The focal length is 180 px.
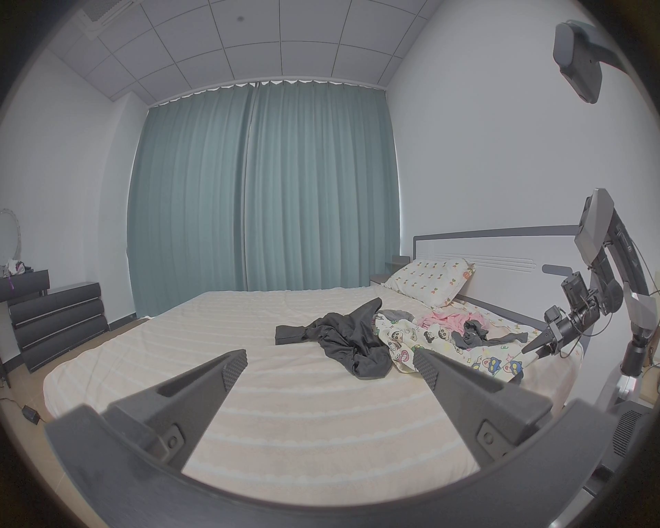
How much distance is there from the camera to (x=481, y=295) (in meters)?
0.861

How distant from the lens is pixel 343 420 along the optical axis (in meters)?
0.305

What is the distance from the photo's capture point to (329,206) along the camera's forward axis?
1.783 meters

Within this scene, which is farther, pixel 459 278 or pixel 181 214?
pixel 181 214

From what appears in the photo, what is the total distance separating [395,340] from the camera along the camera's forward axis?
0.505 meters

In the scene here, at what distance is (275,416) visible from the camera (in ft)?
1.012

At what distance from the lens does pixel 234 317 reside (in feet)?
2.927

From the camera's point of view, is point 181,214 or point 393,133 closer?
point 181,214

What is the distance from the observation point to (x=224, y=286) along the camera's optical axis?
1.664 m

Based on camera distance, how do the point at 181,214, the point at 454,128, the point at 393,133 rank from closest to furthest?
the point at 454,128, the point at 181,214, the point at 393,133

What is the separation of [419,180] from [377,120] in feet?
3.478

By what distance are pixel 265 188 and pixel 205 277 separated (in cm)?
111.3

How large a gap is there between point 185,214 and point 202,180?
0.410 m

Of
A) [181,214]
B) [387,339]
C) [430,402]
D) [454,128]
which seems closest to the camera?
[430,402]

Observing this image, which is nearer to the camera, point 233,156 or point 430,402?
point 430,402

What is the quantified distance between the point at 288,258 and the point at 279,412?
1.510 metres

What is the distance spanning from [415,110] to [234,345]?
90.96 inches

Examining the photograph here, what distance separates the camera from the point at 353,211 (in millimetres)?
1819

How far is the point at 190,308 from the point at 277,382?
941 millimetres

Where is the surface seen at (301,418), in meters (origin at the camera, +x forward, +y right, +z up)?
(0.309, -0.060, -0.338)

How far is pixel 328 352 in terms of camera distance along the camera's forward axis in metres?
0.559

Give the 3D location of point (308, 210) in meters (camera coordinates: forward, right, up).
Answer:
(1.749, -0.203, 0.532)

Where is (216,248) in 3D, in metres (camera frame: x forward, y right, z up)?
(1.630, -1.148, 0.160)
